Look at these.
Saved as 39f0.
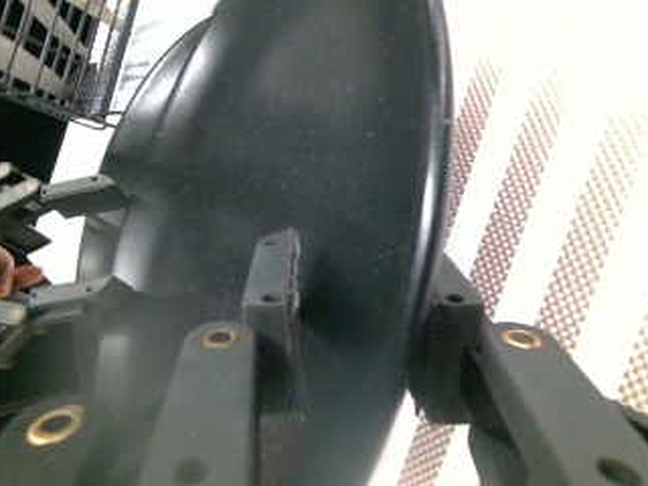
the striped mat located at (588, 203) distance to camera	12.4 cm.
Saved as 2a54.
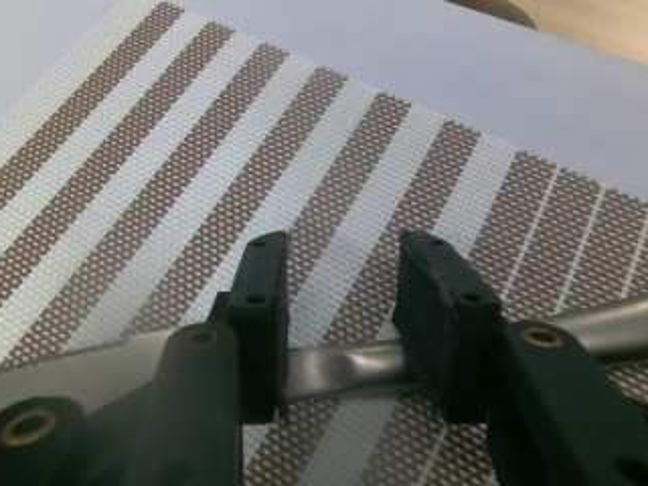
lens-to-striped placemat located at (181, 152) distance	13.3 cm.
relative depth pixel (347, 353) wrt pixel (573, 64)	-4.0 cm.
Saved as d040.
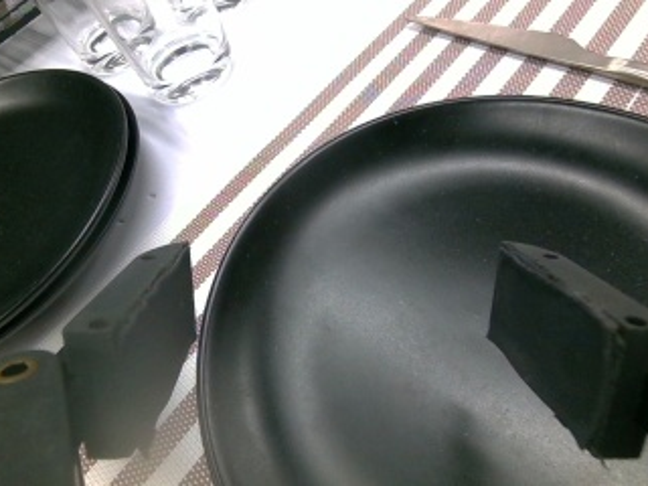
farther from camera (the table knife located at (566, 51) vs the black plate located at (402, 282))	The table knife.
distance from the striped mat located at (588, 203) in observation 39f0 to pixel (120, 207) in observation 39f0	21.6 cm.
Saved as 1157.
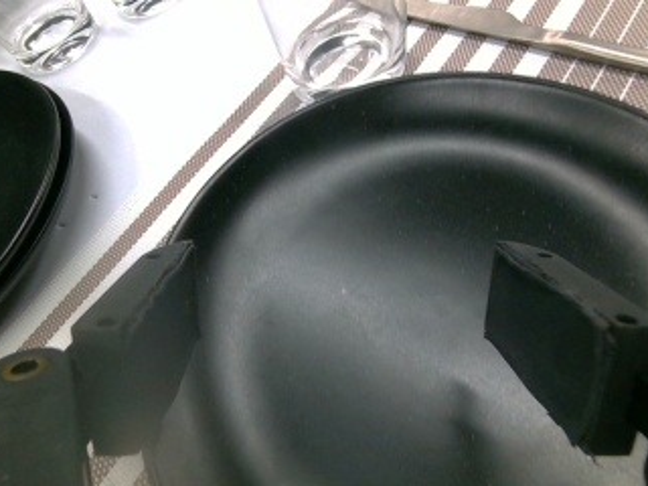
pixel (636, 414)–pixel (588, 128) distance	13.3 cm.
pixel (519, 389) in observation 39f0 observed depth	5.9 cm.
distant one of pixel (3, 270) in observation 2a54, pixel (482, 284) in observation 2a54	Pixel (3, 270) in observation 2a54.
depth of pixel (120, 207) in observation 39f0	23.6 cm.
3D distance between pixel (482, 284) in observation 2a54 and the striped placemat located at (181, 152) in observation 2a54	9.7 cm.
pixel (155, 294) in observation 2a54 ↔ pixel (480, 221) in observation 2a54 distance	9.0 cm.
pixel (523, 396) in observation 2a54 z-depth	6.0 cm.
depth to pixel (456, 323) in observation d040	17.0 cm.
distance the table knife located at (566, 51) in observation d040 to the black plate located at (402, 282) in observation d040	16.4 cm.
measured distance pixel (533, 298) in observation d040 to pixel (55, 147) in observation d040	27.5 cm.
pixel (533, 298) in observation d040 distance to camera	9.1 cm.
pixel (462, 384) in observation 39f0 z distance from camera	7.6 cm.
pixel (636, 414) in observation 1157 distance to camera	7.2 cm.
